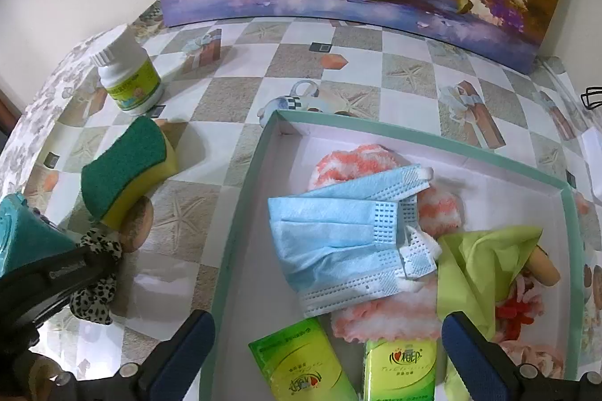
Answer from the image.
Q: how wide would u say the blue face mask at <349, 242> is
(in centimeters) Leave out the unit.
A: 8.0
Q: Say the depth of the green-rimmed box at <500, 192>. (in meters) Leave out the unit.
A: 0.212
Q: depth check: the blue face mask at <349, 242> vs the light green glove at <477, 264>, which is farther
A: light green glove
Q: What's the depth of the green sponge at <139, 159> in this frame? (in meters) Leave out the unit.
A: 0.185
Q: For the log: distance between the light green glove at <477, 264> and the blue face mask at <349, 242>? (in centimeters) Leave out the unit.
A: 9.9
